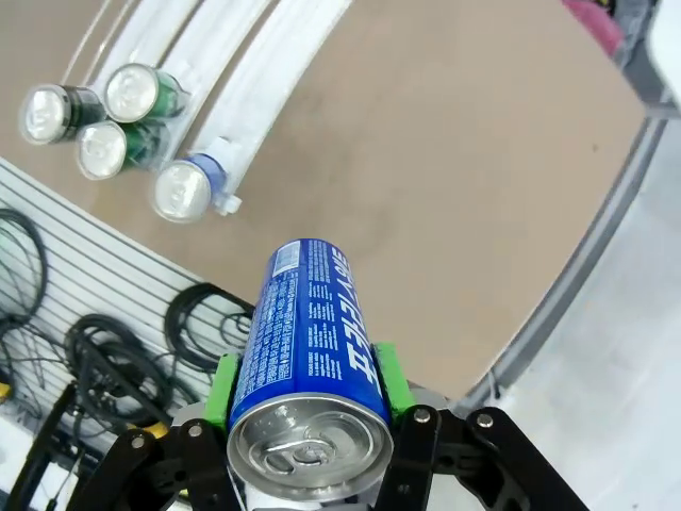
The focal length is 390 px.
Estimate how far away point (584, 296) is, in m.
1.587
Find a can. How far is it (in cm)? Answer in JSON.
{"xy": [311, 441], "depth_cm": 10.2}
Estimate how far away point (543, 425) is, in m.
1.421
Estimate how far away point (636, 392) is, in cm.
108.7
